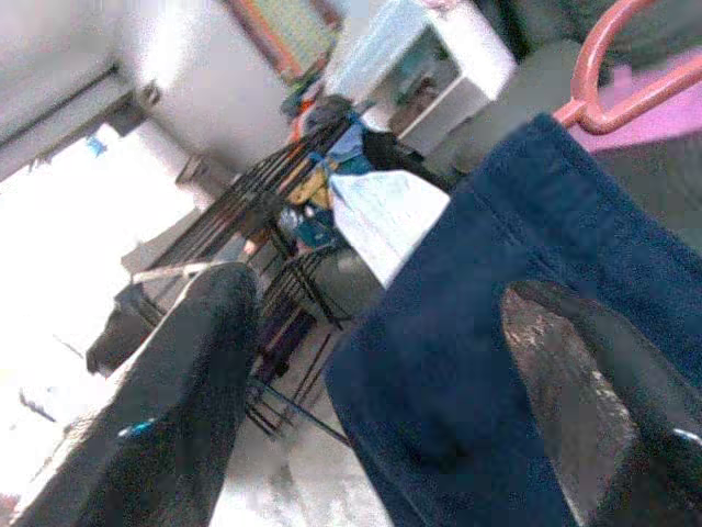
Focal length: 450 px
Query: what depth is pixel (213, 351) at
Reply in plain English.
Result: Pixel (213, 351) sits about 6.9 cm away.
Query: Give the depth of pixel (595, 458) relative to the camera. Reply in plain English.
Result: 6.8 cm.
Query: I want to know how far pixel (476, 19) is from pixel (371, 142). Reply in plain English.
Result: They're about 55.5 cm apart.
